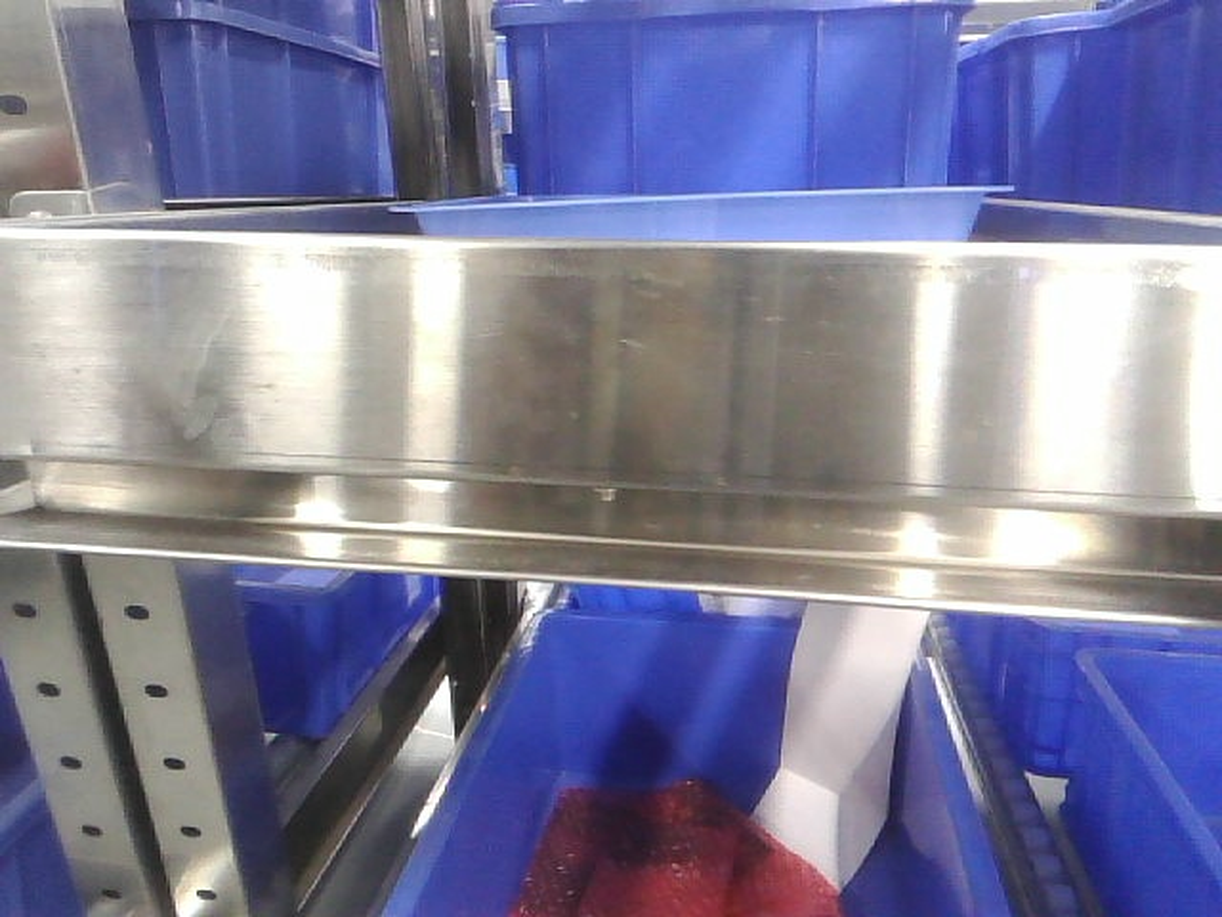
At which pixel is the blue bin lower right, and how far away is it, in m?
(1110, 711), 0.772 m
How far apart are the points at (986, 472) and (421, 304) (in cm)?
16.0
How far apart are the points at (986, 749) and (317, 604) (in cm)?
71.3
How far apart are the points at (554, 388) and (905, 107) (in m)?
0.550
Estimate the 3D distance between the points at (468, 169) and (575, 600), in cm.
50.3
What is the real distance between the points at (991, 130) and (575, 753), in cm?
72.0
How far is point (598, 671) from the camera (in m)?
0.895
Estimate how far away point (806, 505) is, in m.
0.291
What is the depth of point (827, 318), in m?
0.245
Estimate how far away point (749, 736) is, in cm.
88.9
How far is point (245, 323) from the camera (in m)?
0.270
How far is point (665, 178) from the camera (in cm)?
73.8
